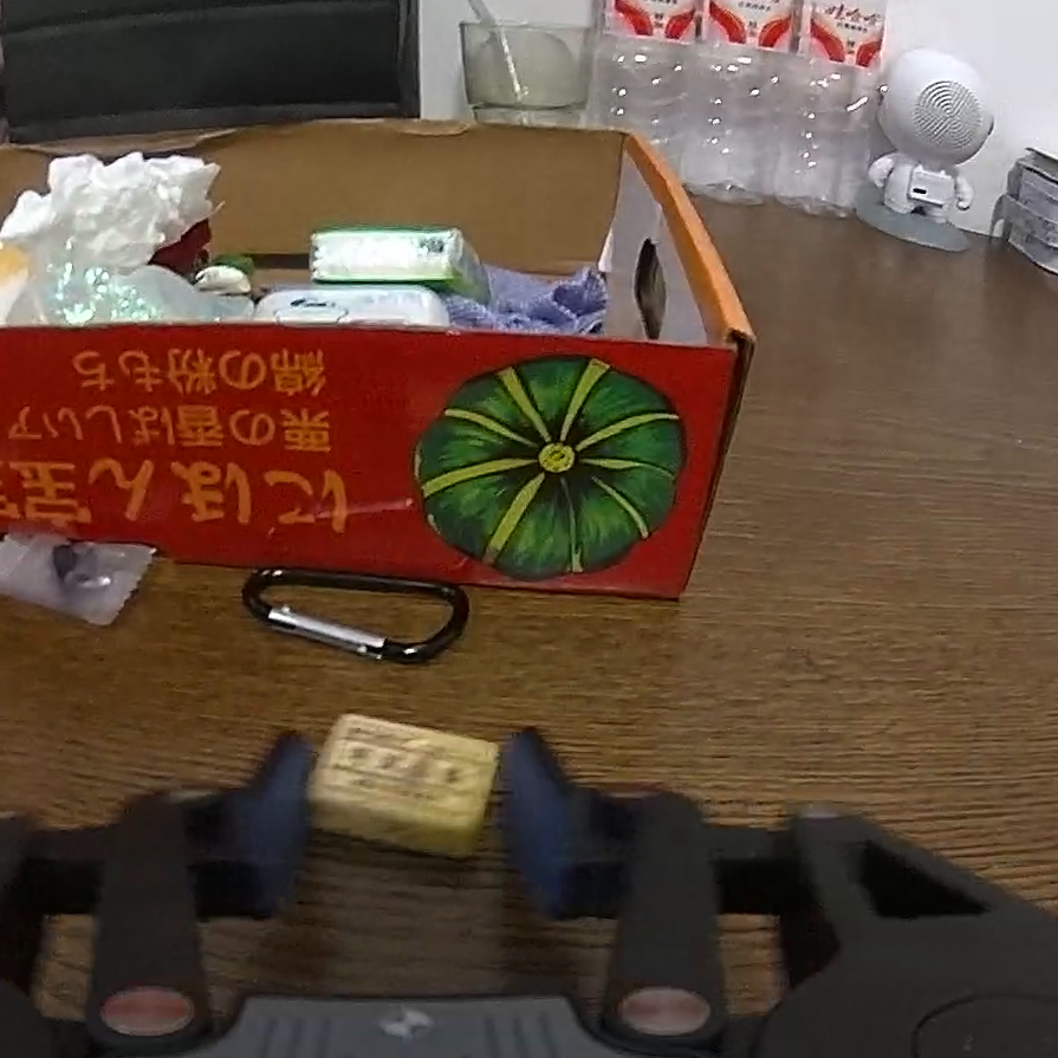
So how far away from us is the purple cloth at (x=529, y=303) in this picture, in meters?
roughly 0.284m

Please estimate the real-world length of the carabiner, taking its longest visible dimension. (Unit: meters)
roughly 0.053m

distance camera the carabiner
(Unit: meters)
roughly 0.206m

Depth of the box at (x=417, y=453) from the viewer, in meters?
roughly 0.194m

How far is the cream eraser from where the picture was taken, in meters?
roughly 0.147m

